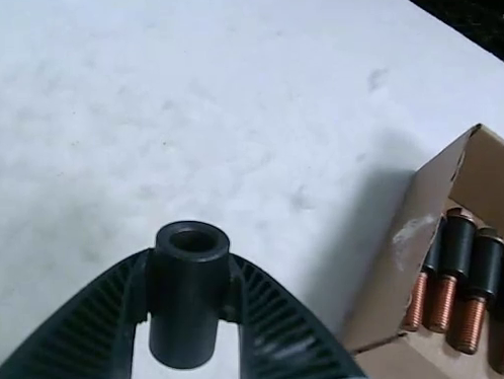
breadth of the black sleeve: 2.2 centimetres
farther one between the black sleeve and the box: The box
